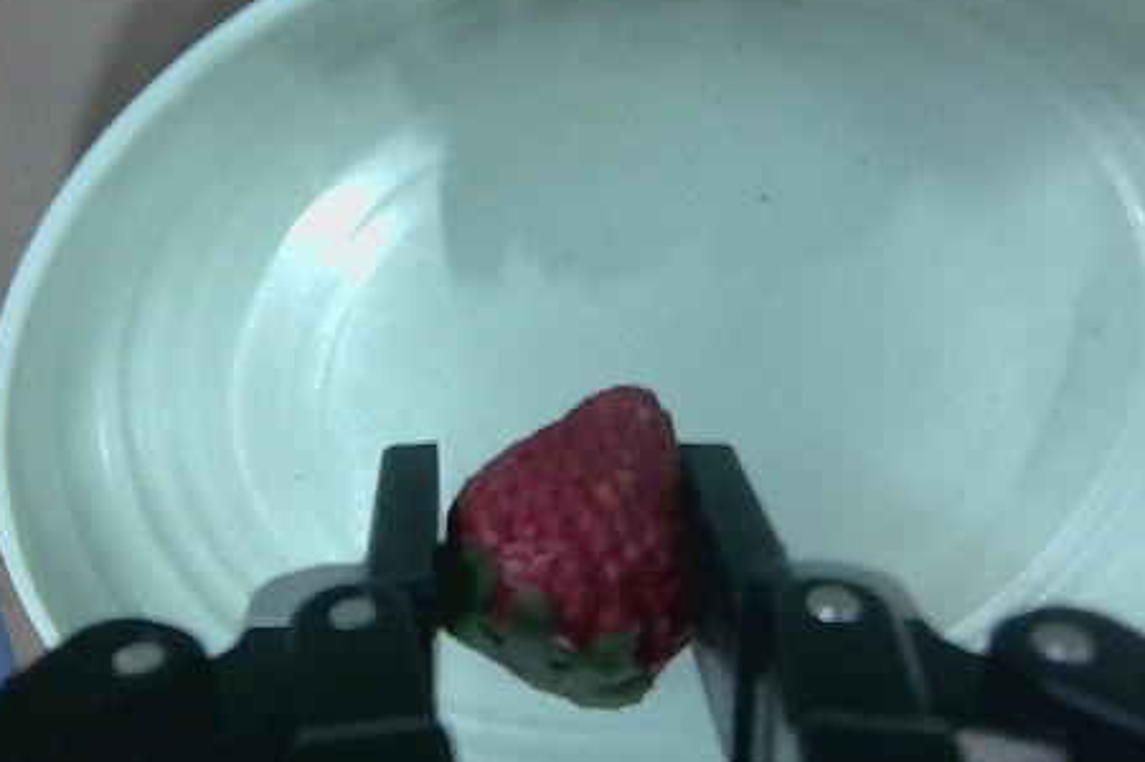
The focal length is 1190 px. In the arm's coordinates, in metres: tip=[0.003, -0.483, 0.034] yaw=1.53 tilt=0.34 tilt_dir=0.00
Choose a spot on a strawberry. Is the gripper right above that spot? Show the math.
Strawberry: at (562, 557)
Spot straight below the gripper: (563, 510)
Error right in the image ≈ -0.002 m
Error up in the image ≈ 0.017 m, ignoring height (the point only appears below the landing spot because of the viewpoint)
Image right, in the arm's axes = (cos(yaw), sin(yaw)) = (cos(1.53), sin(1.53)) = (0.041, 0.999)
Image up, in the arm's axes = (-sin(yaw), cos(yaw)) = (-0.999, 0.041)
Move = error right × image right + error up × image up = -0.002 × (0.041, 0.999) + 0.017 × (-0.999, 0.041) = (-0.017, -0.001) m
Goal = tip + move = (0.003, -0.483) + (-0.017, -0.001) = (-0.014, -0.484) m
Length of the move = √((-0.017)² + (-0.001)²) = 0.017 m
Lined up (within 0.02 m)? 0.017 < 0.02, so yes
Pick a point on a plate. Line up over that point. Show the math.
Plate: at (859, 156)
Spot straight below the gripper: (563, 510)
Error right in the image ≈ 0.041 m
Error up in the image ≈ 0.039 m
Image right, in the arm's axes = (cos(yaw), sin(yaw)) = (cos(1.53), sin(1.53)) = (0.041, 0.999)
Image up, in the arm's axes = (-sin(yaw), cos(yaw)) = (-0.999, 0.041)
Move = error right × image right + error up × image up = 0.041 × (0.041, 0.999) + 0.039 × (-0.999, 0.041) = (-0.037, 0.043) m
Goal = tip + move = (0.003, -0.483) + (-0.037, 0.043) = (-0.034, -0.440) m
Length of the move = √((-0.037)² + 0.043²) = 0.057 m
Lined up before moving (within 0.02 m)? 0.057 ≥ 0.02, so no
